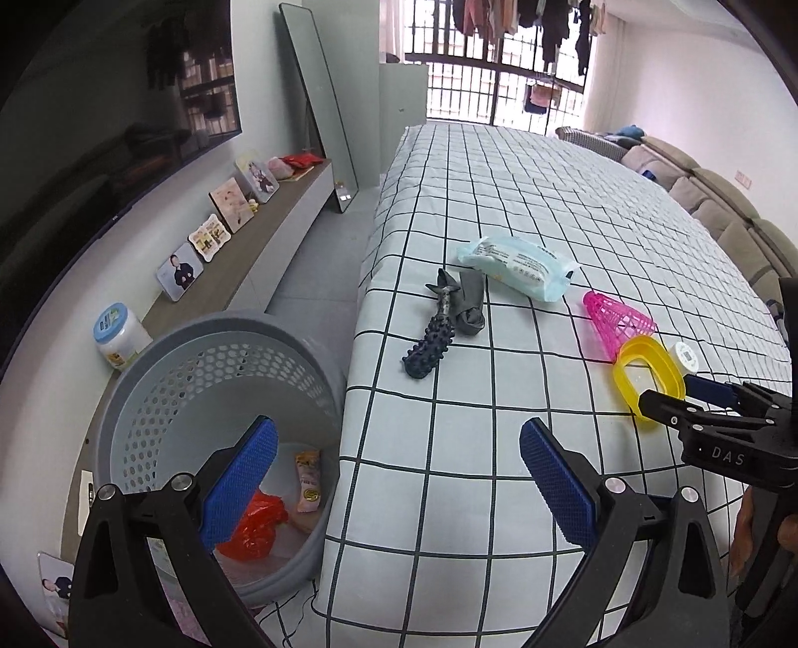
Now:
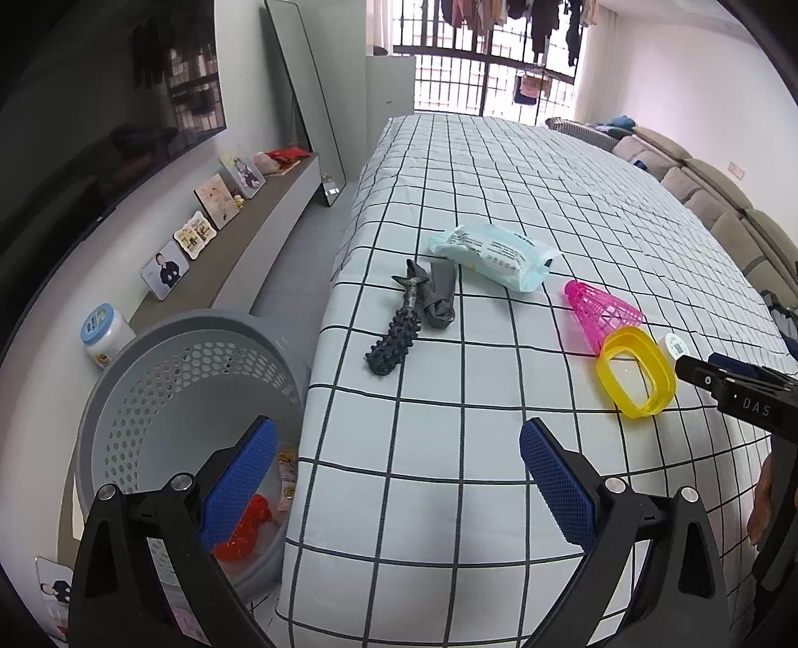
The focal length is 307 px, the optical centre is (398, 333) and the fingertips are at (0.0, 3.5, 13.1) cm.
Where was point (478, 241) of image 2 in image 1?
[504, 253]
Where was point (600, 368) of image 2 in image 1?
[616, 374]
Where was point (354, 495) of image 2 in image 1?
[394, 491]
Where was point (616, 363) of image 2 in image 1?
[631, 369]
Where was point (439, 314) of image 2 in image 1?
[471, 321]
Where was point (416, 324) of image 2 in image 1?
[450, 331]
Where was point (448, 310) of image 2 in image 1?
[478, 318]
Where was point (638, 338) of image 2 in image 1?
[650, 347]
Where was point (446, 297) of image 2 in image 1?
[476, 305]
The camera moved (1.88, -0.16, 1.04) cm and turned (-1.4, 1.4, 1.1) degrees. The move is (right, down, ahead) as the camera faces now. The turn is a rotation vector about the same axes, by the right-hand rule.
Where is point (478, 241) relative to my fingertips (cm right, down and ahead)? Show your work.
Same point in image 1: (504, 253)
Lens distortion: too large to triangulate
Depth by eye ≈ 23.3 cm
Right of the camera ≈ 6.4 cm
Down from the camera ≈ -7.4 cm
Offset = (right, down, depth) - fingertips = (6.4, -7.4, 23.3) - (0.0, 3.5, 13.1) = (6.4, -10.9, 10.2) cm
Between the fingers? no
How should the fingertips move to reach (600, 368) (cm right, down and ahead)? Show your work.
Same point in image 1: (616, 374)
Lens distortion: too large to triangulate
Depth by eye ≈ 18.4 cm
Right of the camera ≈ 14.4 cm
Down from the camera ≈ 2.5 cm
Offset = (right, down, depth) - fingertips = (14.4, 2.5, 18.4) - (0.0, 3.5, 13.1) = (14.4, -1.0, 5.3) cm
Between the fingers? no
